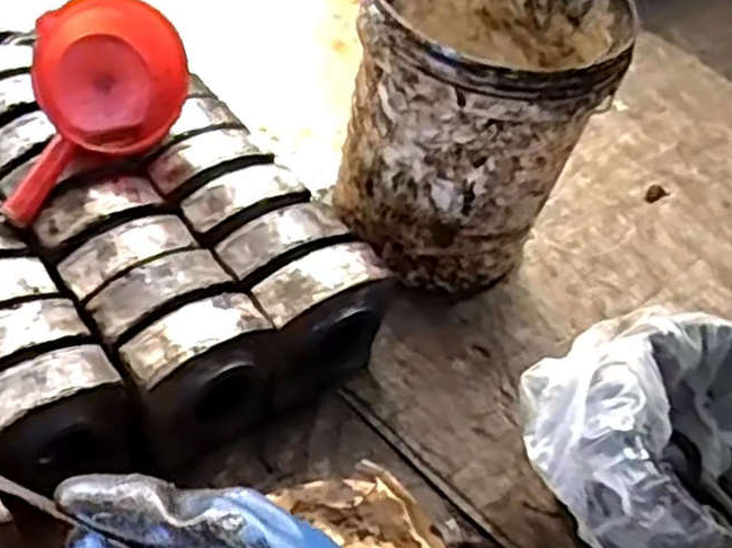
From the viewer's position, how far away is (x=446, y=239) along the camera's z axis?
109.5 cm

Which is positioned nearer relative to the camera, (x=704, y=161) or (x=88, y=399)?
(x=88, y=399)

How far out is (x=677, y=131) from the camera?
56.90 inches

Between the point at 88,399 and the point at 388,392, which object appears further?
the point at 388,392

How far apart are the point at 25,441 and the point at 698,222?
3.184 feet

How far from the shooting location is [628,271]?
1.236 m

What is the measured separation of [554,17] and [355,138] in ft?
0.968

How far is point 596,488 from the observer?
86.7 centimetres

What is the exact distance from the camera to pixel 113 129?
40.66 inches

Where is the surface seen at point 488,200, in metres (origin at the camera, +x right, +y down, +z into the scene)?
(0.136, -0.080, 1.049)

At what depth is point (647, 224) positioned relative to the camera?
129.5 cm

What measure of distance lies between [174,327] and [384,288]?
245 mm

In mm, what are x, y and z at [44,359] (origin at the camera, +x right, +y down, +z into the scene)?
(-316, 84, 807)

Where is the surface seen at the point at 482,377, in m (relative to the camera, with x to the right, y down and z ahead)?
(0.140, 0.133, 1.094)

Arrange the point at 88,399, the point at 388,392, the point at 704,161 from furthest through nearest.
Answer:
the point at 704,161 → the point at 388,392 → the point at 88,399

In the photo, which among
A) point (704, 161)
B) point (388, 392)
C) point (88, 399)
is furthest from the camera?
point (704, 161)

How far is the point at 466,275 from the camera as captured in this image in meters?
1.139

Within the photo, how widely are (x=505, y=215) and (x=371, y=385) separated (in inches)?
10.03

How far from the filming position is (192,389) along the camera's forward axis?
0.833 m

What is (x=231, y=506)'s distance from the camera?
33.6 centimetres

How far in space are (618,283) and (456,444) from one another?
0.357 m

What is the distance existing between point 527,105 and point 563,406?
1.036ft
